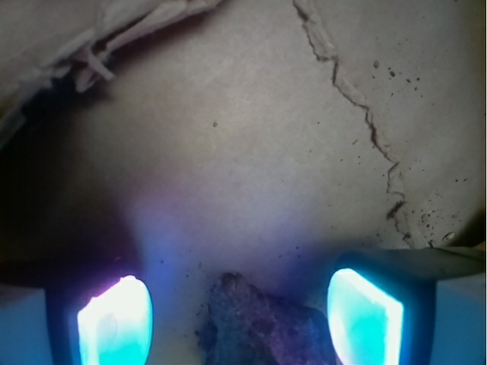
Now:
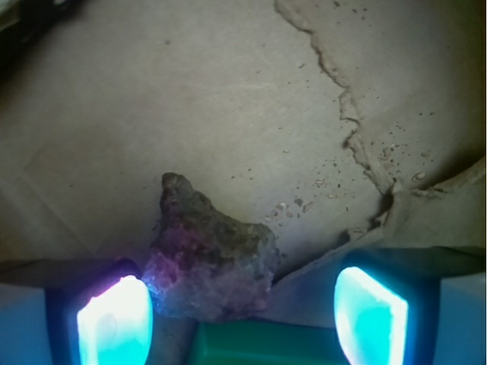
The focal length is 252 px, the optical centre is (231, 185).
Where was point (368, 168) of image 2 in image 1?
[408, 236]
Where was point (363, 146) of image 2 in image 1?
[406, 217]
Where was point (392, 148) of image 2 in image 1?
[429, 214]
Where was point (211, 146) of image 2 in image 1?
[259, 229]
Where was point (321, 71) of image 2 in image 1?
[373, 146]
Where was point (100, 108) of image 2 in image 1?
[138, 197]
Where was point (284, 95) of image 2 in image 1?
[336, 173]
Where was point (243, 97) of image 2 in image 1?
[294, 178]
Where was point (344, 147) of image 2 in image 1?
[387, 217]
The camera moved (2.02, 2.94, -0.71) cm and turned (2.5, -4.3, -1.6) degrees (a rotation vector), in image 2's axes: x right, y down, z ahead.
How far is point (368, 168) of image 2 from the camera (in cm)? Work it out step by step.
Match in image 1: (408, 236)
Lens distortion: too large to triangulate
Estimated depth ≈ 8.8 cm
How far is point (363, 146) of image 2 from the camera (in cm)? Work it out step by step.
Match in image 1: (406, 217)
Lens distortion: too large to triangulate
Estimated depth ≈ 8.6 cm
